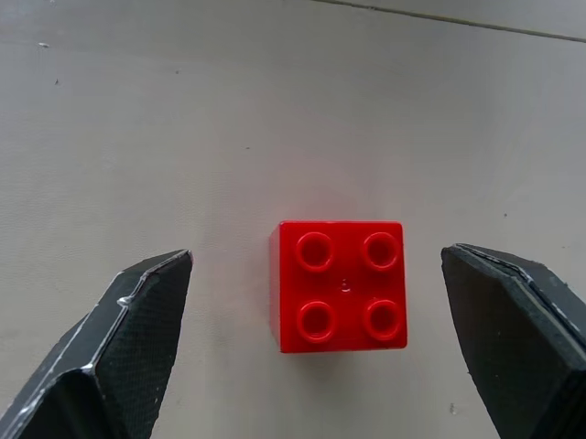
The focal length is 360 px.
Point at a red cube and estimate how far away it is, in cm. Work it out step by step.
Location: (340, 284)
Edge pixels: (339, 221), (339, 350)
Size in pixels = 350 - 221 = 129 px
True size ~ 3.4 cm
Depth = focal length * true size / size in pixels = 360 * 3.4 / 129 = 9.5 cm
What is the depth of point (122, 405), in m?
0.063
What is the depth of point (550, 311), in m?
0.063
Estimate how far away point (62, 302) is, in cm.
11.4
